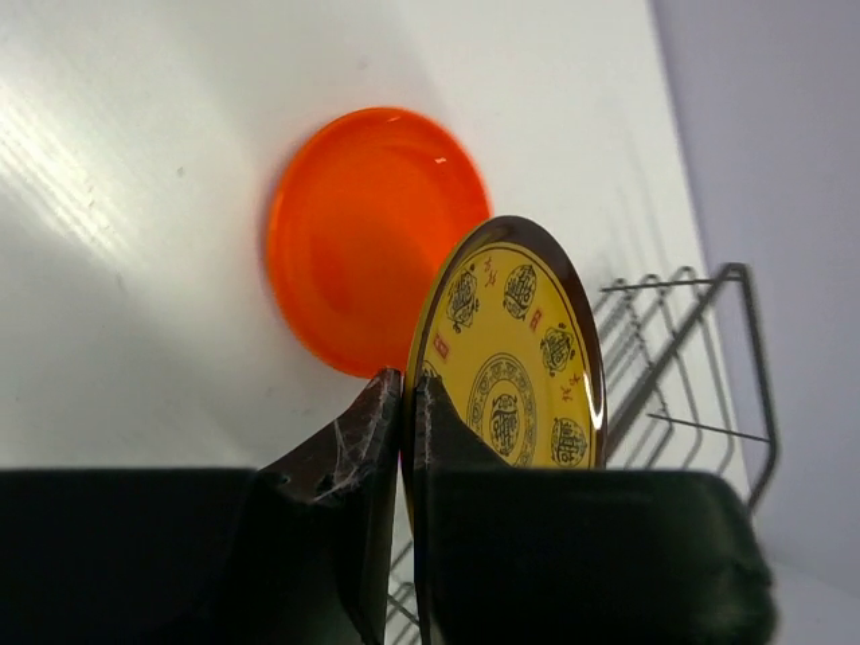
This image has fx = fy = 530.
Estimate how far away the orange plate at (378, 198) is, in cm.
29.7
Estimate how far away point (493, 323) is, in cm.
20.4
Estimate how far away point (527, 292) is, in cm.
22.0
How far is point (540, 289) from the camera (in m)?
0.226
